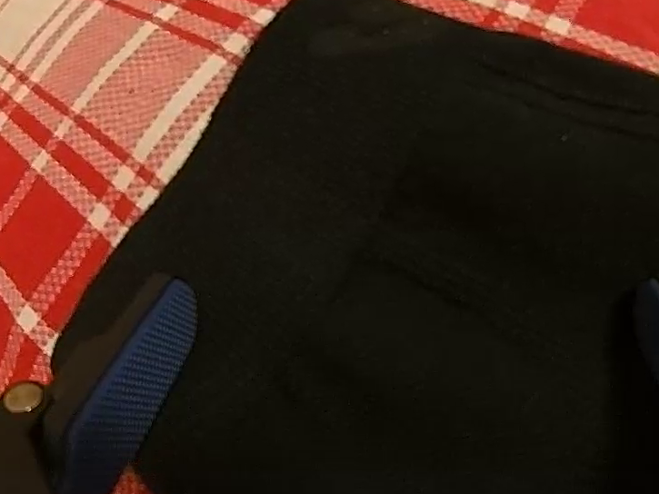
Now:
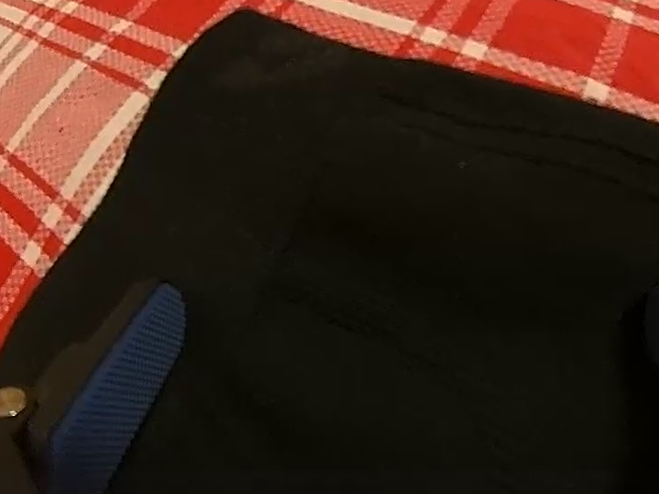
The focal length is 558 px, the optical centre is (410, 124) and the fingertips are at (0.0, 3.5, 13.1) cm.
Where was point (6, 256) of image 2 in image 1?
[72, 219]
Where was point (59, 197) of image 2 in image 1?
[130, 159]
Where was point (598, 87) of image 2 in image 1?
out of view
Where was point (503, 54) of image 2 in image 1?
[586, 32]
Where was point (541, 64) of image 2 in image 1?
[622, 44]
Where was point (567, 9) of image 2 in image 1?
out of view
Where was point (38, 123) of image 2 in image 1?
[107, 84]
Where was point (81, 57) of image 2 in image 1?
[151, 18]
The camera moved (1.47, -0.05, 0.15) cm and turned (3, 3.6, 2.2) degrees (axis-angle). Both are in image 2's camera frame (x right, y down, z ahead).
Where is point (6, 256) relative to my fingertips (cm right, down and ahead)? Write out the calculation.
In image 1: (72, 219)
Lens distortion: too large to triangulate
Depth ≈ 14.0 cm
Right of the camera ≈ -12.9 cm
Down from the camera ≈ 4.2 cm
From the fingertips = (right, down, depth) − fingertips = (-12.9, 4.2, 14.0) − (0.0, 3.5, 13.1) = (-12.9, 0.7, 0.9) cm
Between the fingers? no
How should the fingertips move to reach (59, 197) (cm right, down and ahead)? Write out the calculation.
In image 1: (130, 159)
Lens distortion: too large to triangulate
Depth ≈ 15.0 cm
Right of the camera ≈ -11.1 cm
Down from the camera ≈ 2.3 cm
From the fingertips = (right, down, depth) − fingertips = (-11.1, 2.3, 15.0) − (0.0, 3.5, 13.1) = (-11.1, -1.2, 1.9) cm
Between the fingers? no
